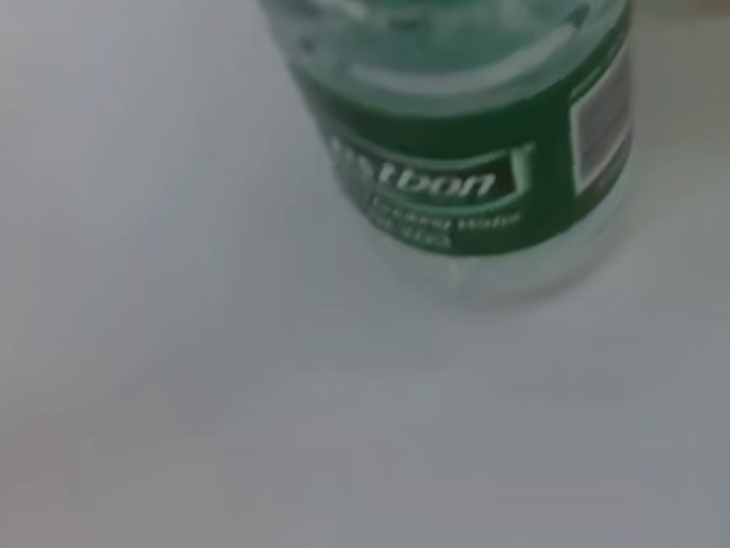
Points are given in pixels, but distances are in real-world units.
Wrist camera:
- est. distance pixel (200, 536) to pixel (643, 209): 10.9 centimetres
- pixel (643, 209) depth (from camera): 26.6 centimetres
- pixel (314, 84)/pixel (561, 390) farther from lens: pixel (561, 390)
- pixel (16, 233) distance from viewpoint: 28.9 centimetres
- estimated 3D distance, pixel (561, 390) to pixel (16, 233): 12.2 centimetres
